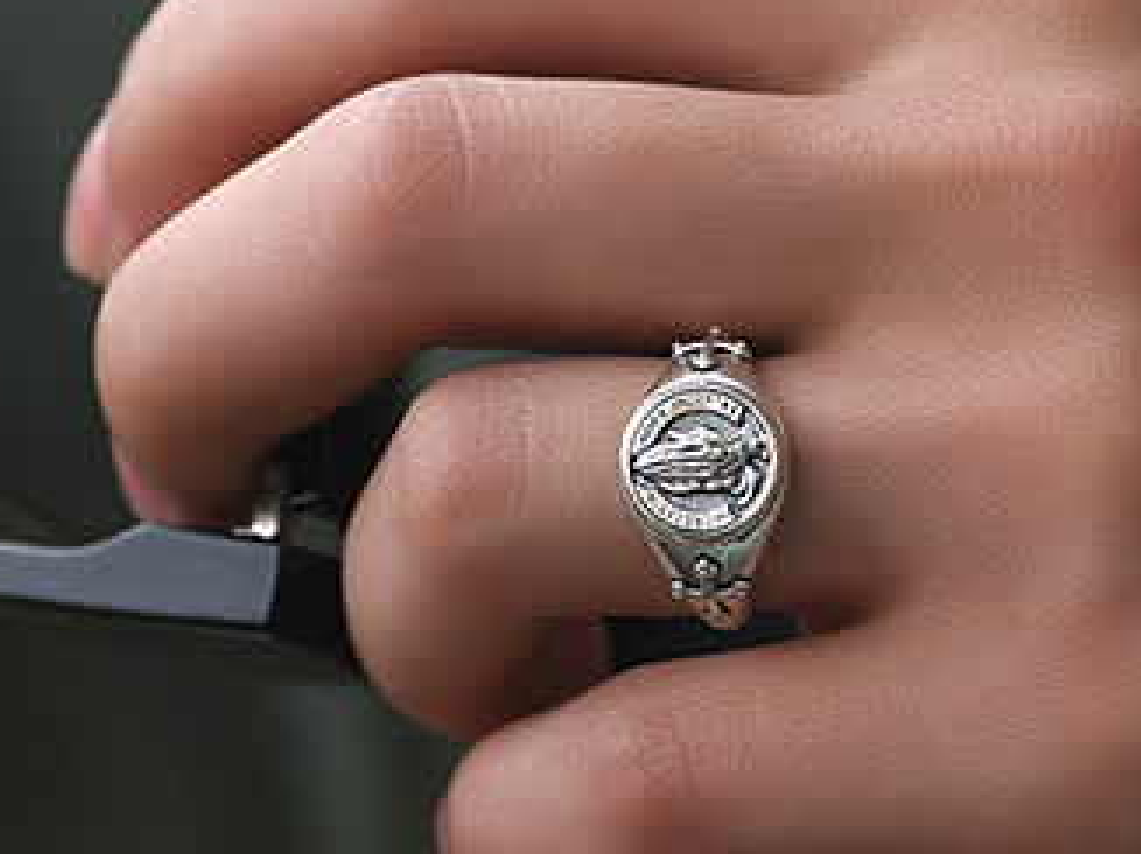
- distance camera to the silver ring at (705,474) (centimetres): 33.0
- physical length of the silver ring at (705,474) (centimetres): 2.0
